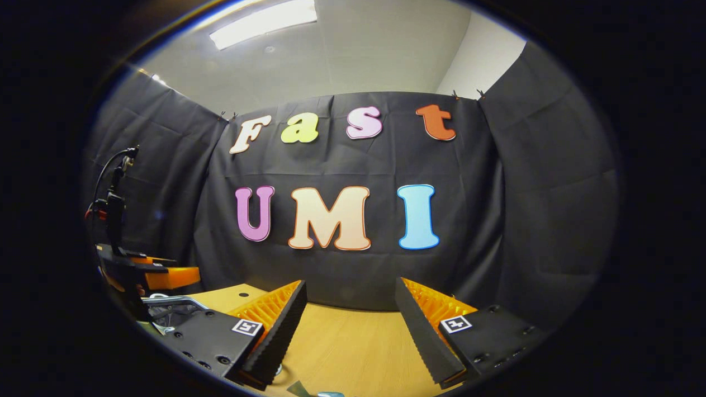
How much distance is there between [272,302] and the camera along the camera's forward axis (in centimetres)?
10.2

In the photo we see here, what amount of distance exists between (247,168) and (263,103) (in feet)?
6.68

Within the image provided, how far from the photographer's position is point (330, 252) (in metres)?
0.75

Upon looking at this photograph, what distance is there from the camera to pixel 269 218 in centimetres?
79.0

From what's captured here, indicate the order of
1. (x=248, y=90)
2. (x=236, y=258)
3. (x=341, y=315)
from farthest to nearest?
(x=248, y=90)
(x=236, y=258)
(x=341, y=315)

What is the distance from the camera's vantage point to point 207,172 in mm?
924

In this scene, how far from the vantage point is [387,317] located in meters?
0.61

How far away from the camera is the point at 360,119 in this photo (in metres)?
0.90

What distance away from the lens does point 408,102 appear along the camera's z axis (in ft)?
2.87

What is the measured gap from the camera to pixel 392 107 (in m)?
0.88

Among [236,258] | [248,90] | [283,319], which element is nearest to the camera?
[283,319]

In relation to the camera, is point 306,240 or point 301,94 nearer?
point 306,240

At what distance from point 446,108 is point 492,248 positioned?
90.2 cm

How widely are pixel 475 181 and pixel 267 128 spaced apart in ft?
4.02

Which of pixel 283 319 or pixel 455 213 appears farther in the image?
pixel 455 213

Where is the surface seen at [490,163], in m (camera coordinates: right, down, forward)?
(0.699, -0.207, 0.698)

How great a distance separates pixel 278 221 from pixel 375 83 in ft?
7.05

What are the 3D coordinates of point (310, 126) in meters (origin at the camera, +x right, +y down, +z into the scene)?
(-0.239, -0.461, 0.918)

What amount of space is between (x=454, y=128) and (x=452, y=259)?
2.468 ft

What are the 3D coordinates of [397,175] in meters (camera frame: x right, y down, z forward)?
(0.200, -0.117, 0.790)

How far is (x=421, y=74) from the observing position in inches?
61.71

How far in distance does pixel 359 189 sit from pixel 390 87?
1970mm

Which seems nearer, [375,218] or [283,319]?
[283,319]
